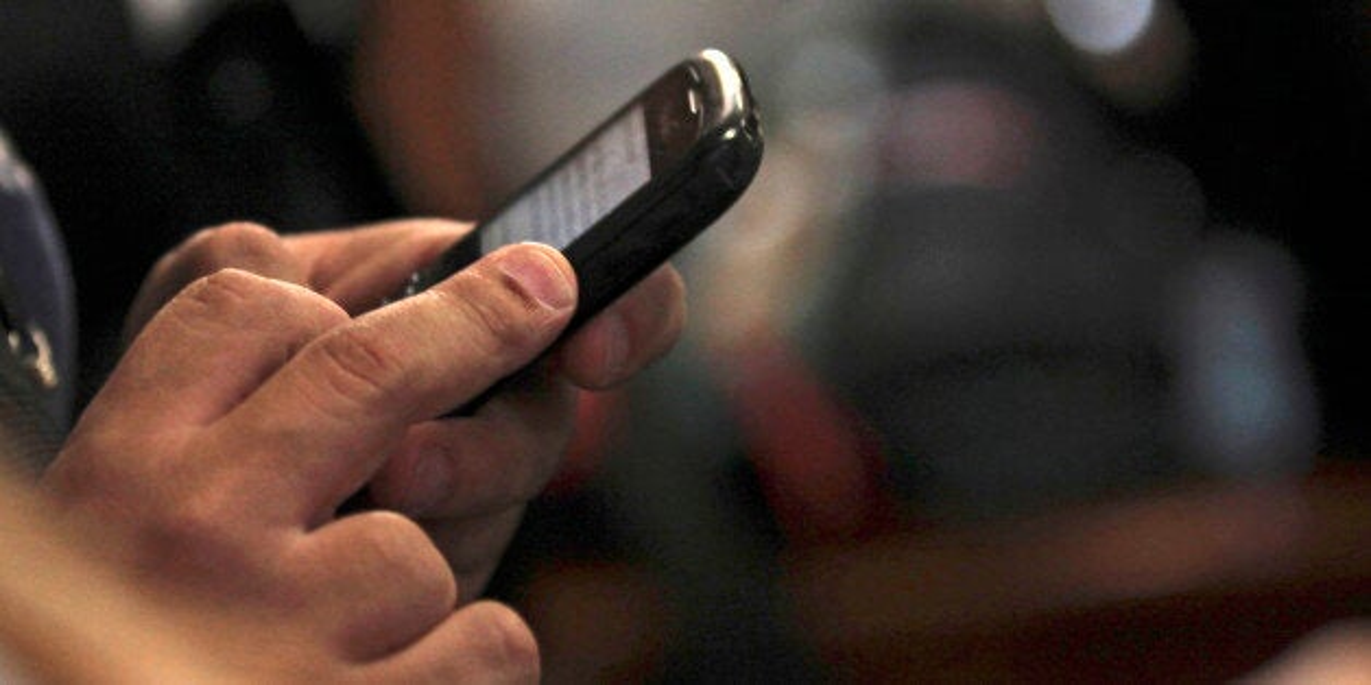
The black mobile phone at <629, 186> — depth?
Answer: 52.9 cm.
